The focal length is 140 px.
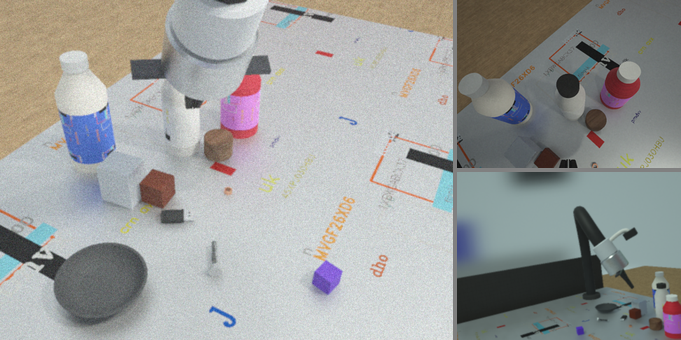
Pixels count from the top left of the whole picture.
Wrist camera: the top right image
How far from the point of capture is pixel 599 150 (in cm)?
25.9

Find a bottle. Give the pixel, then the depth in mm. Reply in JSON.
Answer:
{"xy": [570, 98], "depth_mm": 186}

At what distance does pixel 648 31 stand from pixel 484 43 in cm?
162.6

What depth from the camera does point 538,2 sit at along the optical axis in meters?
1.711

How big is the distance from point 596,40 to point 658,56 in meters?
0.156

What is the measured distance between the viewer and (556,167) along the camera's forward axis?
25.2cm

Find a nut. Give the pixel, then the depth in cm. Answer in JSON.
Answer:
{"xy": [594, 164], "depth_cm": 24.5}

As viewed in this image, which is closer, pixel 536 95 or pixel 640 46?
pixel 536 95

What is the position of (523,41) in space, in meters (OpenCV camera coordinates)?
(-0.488, -0.455, 1.459)

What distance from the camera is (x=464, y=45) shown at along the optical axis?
1500 millimetres

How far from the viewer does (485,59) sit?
1.396 m

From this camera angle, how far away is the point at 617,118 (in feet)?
0.920

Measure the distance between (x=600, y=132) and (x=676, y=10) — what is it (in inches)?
16.13

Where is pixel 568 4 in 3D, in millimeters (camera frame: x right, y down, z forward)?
(-8, -949, 1643)

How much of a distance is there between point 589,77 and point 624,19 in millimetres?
214

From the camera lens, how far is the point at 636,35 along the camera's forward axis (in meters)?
0.365

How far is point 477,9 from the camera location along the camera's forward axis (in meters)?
1.748

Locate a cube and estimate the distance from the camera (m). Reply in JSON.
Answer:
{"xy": [547, 159], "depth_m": 0.233}

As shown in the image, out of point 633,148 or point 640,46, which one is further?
point 640,46

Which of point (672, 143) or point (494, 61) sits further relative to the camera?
point (494, 61)

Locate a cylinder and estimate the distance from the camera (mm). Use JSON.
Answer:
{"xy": [595, 119], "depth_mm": 255}
